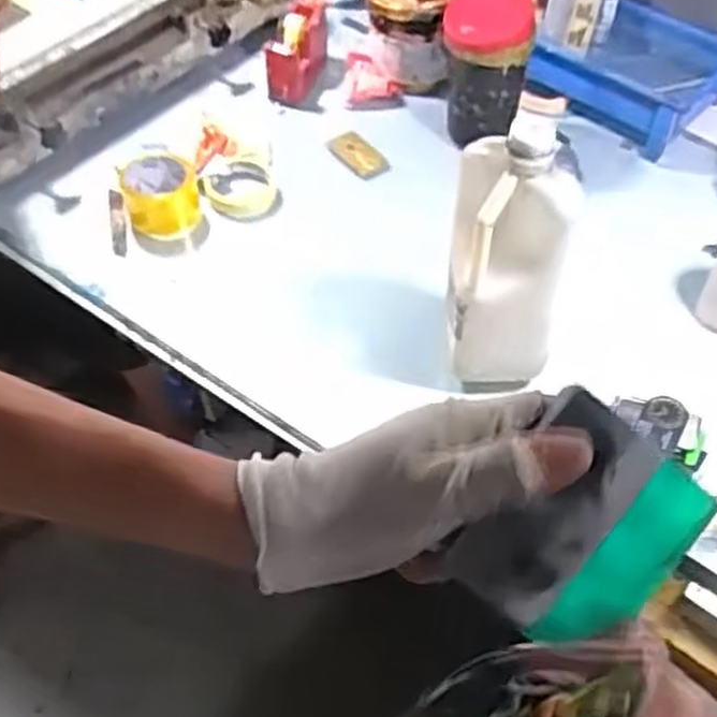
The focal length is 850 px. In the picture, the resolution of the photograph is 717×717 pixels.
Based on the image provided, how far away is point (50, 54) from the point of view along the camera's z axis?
1.264 metres

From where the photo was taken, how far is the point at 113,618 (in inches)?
66.56

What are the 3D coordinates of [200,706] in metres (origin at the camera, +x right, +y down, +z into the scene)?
(-0.320, 0.703, 1.629)

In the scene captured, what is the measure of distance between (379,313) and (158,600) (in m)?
0.877

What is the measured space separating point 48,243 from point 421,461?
1.036 m

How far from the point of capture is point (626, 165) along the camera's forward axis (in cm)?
132.0

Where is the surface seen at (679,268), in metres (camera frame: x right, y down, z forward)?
(0.435, -0.110, 1.177)

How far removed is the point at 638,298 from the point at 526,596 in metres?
0.933

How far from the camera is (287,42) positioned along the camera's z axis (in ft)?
4.465

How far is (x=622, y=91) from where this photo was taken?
129.1 centimetres

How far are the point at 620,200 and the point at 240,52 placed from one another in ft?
2.078

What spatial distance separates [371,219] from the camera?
140.2 cm

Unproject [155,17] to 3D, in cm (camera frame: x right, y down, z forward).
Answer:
(-27.7, -45.1, 137.0)

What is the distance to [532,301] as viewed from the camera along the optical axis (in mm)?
903

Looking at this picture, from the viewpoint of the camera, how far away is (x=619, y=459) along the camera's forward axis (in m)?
0.328

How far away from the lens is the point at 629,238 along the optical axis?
3.962ft

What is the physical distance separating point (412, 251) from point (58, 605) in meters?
1.004

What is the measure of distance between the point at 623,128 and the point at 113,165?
72.2cm
